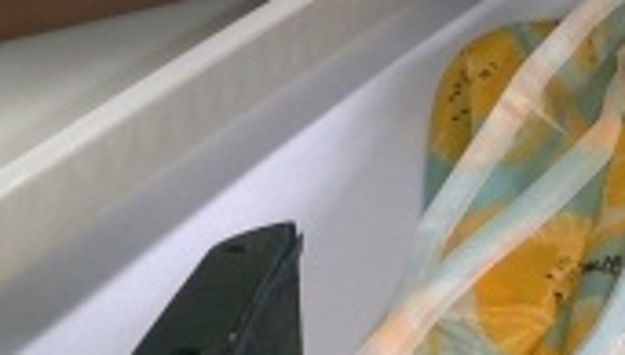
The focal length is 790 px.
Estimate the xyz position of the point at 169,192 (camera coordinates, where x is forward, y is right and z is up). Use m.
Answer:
(0.184, -0.031, -0.004)

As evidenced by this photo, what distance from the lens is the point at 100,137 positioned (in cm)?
14.5

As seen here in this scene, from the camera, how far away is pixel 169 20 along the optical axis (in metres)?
0.21

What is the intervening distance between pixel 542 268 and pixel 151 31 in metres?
0.12

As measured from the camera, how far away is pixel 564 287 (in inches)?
5.59

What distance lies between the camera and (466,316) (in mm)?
137

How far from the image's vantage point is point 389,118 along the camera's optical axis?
21.7cm

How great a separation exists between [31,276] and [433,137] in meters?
0.11

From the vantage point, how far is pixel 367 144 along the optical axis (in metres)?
0.21

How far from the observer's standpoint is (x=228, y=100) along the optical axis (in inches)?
7.23

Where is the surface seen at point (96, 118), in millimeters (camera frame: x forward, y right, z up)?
(145, -36, 10)

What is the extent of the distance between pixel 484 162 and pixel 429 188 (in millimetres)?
36

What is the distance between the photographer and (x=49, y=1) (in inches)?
7.40

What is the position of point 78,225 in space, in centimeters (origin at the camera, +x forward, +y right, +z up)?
(16.8, -4.7, -1.0)

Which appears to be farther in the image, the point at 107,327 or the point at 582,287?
the point at 107,327

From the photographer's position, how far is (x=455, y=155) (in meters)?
0.20

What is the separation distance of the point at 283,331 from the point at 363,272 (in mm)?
94

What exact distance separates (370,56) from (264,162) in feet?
0.17

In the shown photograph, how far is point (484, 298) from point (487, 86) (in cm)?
7.1
